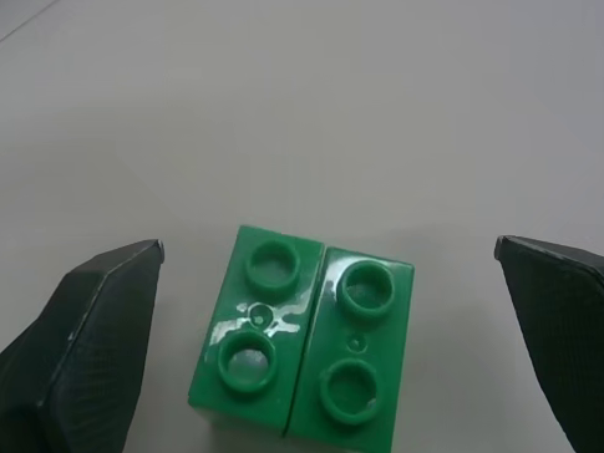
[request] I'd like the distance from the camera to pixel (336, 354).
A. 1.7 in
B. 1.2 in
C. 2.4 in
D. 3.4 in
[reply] D.
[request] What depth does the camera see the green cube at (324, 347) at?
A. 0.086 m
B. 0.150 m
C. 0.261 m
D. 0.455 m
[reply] A.
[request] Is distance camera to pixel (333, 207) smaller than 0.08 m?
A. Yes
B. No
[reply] B.
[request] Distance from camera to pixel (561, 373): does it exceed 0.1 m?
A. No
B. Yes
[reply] A.
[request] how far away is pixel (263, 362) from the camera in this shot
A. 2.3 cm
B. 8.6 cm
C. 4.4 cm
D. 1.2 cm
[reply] B.
